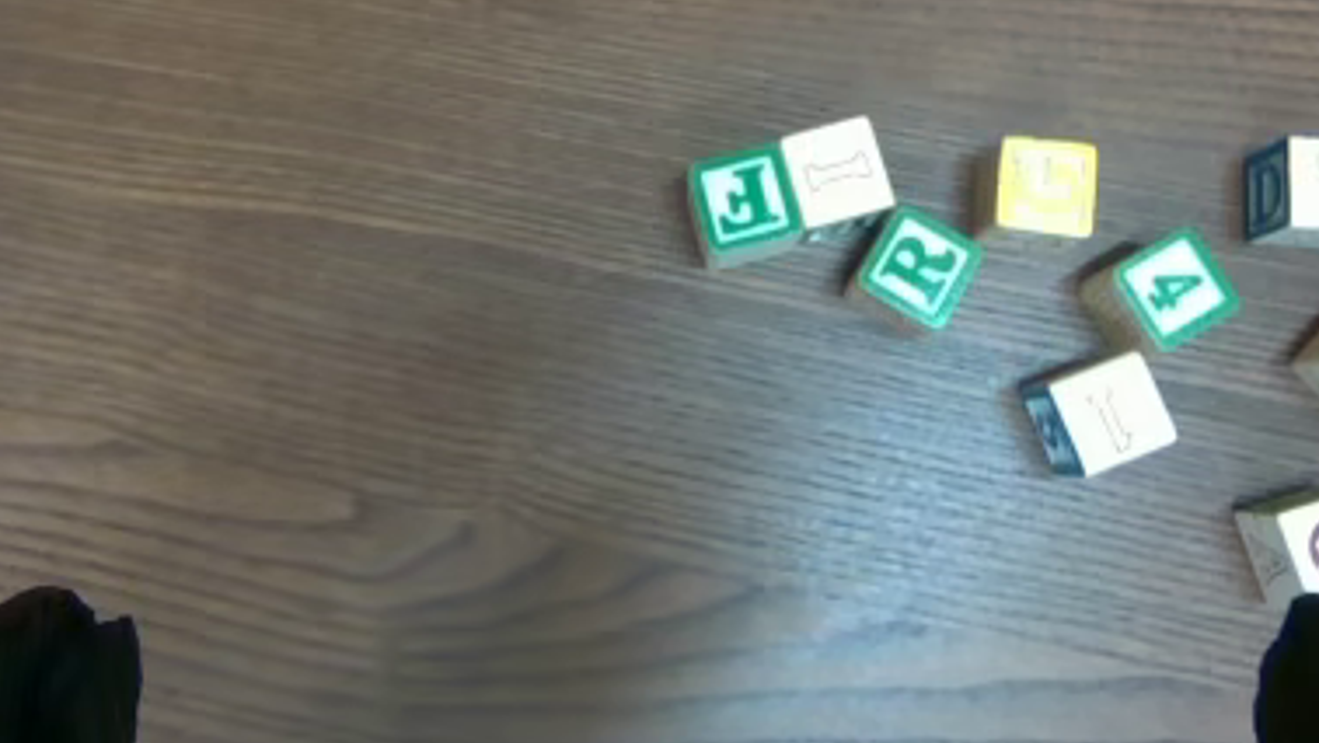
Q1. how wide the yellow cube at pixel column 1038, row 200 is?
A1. 0.034 metres.

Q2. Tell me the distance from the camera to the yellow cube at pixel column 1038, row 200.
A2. 0.355 metres.

